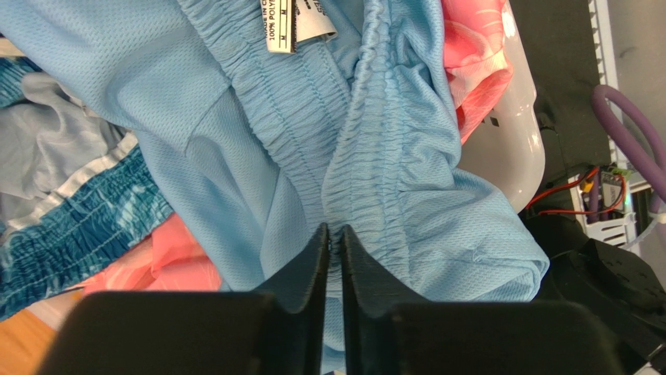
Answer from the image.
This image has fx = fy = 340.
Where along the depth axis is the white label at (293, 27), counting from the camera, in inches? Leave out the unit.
5.3
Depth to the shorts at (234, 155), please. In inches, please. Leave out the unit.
6.3
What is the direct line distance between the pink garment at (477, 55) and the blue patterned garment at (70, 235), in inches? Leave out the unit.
10.0
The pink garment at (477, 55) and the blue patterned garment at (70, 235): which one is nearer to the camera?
pink garment
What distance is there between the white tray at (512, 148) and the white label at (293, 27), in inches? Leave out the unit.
5.3
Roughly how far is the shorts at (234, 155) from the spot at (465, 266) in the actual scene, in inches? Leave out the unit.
4.6
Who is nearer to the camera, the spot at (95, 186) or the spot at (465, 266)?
spot at (465, 266)
